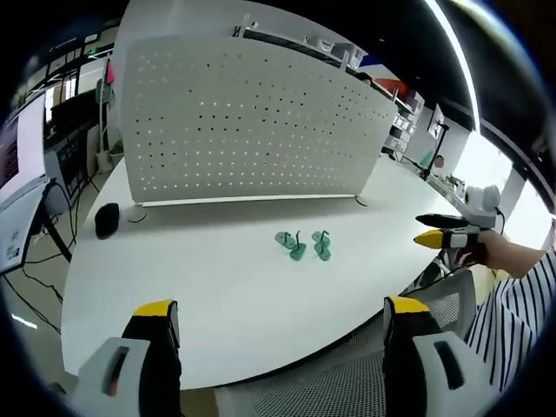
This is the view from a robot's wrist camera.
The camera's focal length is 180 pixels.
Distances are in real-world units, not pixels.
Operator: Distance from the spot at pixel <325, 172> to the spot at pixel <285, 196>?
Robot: 135 millimetres
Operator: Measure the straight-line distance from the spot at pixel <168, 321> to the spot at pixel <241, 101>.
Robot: 359 millimetres
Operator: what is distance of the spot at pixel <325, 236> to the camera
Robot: 412 millimetres
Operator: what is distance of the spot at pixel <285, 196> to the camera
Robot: 515 millimetres
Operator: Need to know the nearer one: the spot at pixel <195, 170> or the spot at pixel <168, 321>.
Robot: The spot at pixel <168, 321>
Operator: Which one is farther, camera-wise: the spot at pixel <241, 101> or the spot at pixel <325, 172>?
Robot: The spot at pixel <325, 172>
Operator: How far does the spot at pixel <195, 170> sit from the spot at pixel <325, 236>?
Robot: 326 millimetres
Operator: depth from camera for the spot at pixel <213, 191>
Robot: 412 millimetres
